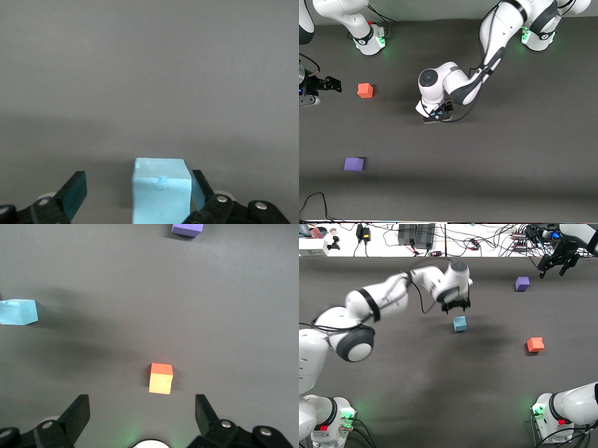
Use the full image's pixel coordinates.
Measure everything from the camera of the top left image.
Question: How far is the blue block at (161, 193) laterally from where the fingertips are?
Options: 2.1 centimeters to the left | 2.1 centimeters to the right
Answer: 2.1 centimeters to the right

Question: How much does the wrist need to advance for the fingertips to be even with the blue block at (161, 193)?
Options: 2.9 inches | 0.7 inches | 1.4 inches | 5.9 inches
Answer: 0.7 inches

